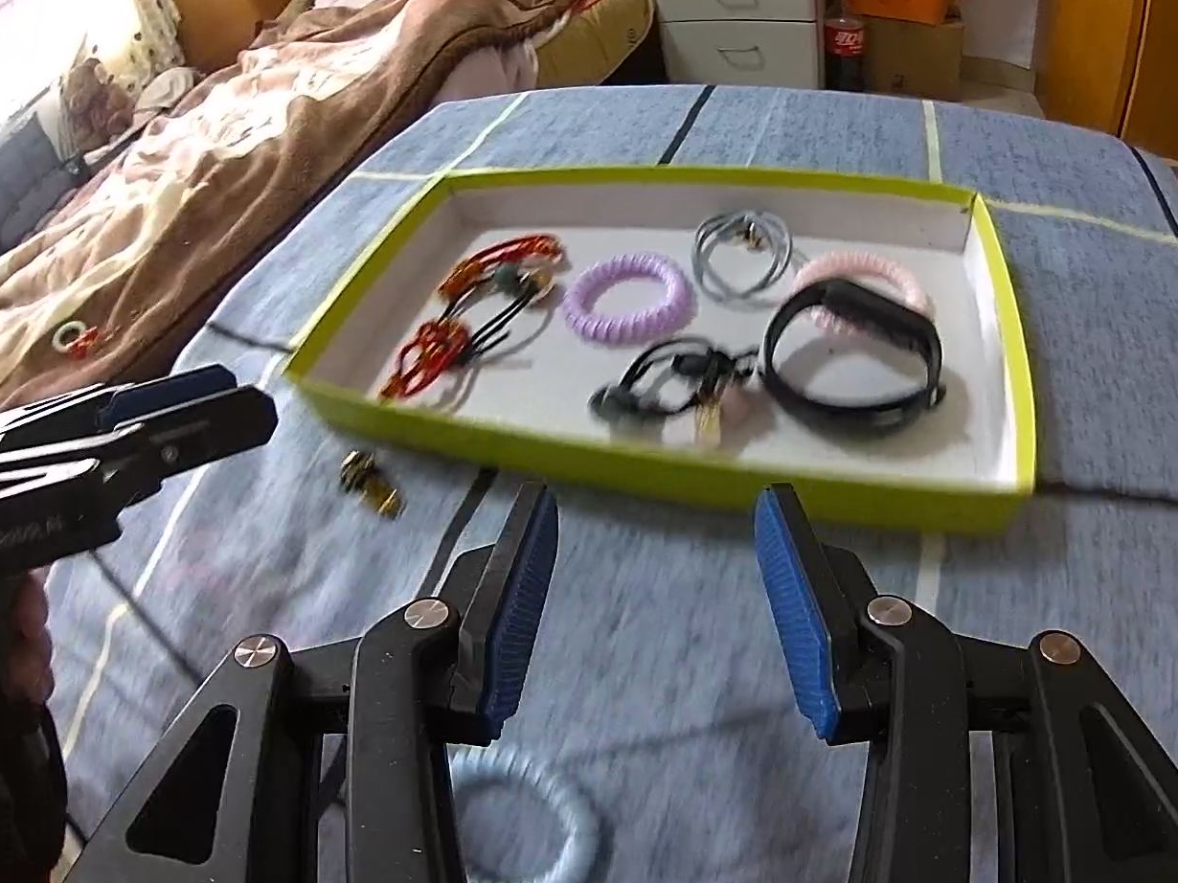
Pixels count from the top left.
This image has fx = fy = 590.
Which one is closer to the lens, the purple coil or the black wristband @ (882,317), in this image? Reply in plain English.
The black wristband is in front.
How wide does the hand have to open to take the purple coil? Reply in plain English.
Something like 2.2 inches.
